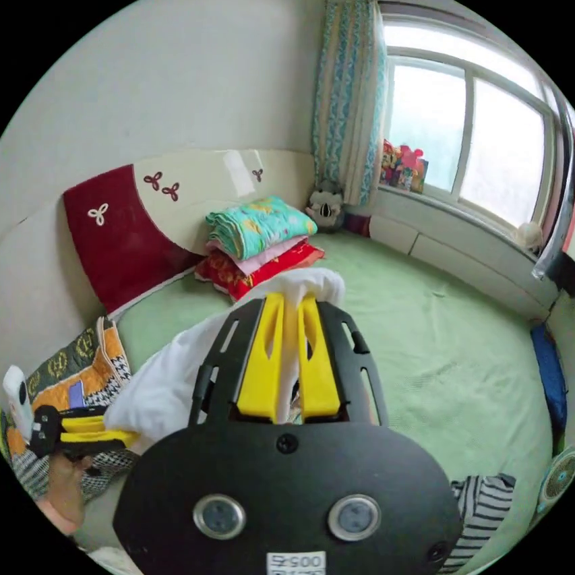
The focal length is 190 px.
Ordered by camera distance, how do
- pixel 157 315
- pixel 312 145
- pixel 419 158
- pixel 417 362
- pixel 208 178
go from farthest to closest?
pixel 312 145 > pixel 419 158 > pixel 208 178 > pixel 157 315 > pixel 417 362

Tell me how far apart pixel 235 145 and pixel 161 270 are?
73.6 cm

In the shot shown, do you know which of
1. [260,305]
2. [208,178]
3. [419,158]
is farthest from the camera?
[419,158]

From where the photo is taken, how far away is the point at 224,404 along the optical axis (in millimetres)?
57

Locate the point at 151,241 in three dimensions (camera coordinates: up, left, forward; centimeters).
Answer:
(20.1, 57.3, 66.7)

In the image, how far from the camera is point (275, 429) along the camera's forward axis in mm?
45

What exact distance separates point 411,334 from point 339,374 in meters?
0.75

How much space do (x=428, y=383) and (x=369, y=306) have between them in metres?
0.39

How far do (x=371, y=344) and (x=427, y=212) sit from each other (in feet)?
3.41

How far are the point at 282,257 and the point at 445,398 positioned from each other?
877mm

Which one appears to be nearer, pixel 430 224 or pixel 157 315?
pixel 157 315

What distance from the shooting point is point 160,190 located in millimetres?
629

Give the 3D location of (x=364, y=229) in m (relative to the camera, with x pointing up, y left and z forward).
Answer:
(0.452, -0.583, 1.339)

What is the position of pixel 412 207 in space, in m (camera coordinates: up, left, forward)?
(0.562, -0.844, 1.052)

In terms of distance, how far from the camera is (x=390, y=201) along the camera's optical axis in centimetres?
113.2

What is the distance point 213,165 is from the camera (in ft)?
2.54

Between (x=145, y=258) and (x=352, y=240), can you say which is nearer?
(x=145, y=258)

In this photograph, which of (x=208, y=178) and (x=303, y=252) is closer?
(x=208, y=178)

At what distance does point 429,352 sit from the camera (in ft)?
1.81

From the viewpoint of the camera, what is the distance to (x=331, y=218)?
1273 mm

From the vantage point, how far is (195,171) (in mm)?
722

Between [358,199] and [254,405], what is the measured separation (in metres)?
1.39

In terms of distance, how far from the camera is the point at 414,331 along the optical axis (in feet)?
2.10
